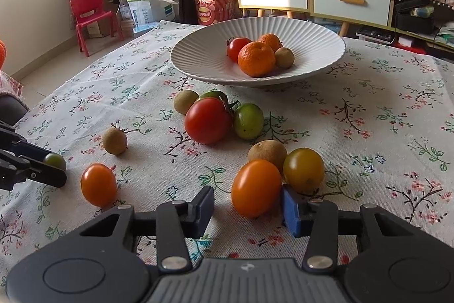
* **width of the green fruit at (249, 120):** 2.5 centimeters.
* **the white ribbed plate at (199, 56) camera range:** 30.2 centimeters.
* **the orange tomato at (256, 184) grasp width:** 2.9 centimeters.
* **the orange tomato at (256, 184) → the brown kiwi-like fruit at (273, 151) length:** 3.4 centimeters.
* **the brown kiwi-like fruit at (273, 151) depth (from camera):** 17.1 centimeters.
